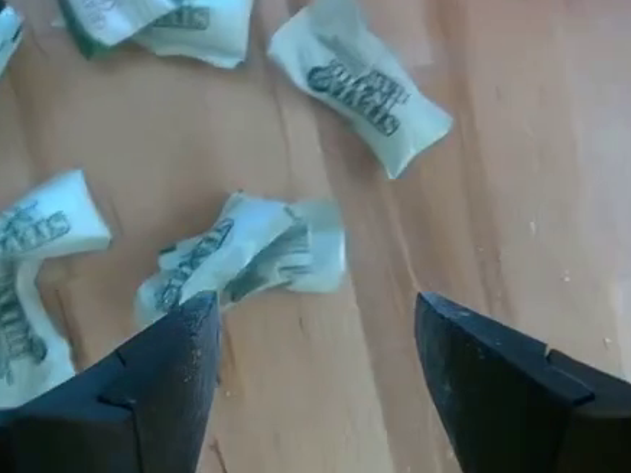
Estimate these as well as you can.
<question>What lateral and vertical jog brings the TCP onto the line toward the pale green-and-white wrapper at pixel (337,61)?
(1) right: 8 mm / up: 54 mm (2) right: 8 mm / down: 54 mm</question>
<answer>1</answer>
<question>Along the gripper's forward direction, how far do the fingertips have left to the pale green-and-white wrapper at pixel (337,61)?
(1) 203 mm (2) 117 mm (3) 68 mm (4) 352 mm</question>
<answer>3</answer>
